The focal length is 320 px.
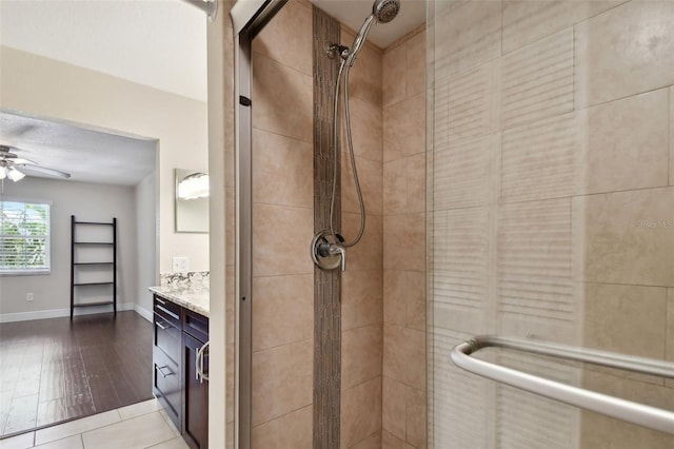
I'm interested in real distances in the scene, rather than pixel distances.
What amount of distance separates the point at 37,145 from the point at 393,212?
14.3 ft

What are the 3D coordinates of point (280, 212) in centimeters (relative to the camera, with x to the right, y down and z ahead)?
(-24, -5, 136)

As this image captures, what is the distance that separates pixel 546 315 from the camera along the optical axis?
0.72 metres

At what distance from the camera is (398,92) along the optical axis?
1727 millimetres

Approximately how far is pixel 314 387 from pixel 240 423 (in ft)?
1.25

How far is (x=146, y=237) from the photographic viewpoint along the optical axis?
552cm

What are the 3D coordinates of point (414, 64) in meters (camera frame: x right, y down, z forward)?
(0.40, -0.83, 1.65)

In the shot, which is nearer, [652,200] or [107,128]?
[652,200]

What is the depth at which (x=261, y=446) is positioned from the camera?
1.27m

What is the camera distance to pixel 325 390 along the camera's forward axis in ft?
4.94

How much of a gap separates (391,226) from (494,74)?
1000mm

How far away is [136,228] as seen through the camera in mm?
6203

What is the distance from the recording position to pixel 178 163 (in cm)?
290

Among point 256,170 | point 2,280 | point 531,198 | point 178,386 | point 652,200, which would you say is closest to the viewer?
point 652,200

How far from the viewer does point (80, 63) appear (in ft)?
7.57

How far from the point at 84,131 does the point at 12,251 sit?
3677mm

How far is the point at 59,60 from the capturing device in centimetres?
225

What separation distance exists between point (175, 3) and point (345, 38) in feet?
3.19

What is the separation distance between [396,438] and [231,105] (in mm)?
1798

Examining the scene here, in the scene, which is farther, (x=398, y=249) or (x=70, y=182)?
(x=70, y=182)

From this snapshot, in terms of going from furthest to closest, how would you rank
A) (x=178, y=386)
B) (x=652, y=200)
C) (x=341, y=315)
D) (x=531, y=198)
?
(x=178, y=386), (x=341, y=315), (x=531, y=198), (x=652, y=200)

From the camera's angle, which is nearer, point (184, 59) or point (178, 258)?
point (184, 59)

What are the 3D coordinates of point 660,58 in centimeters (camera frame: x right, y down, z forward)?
(61, -31, 60)
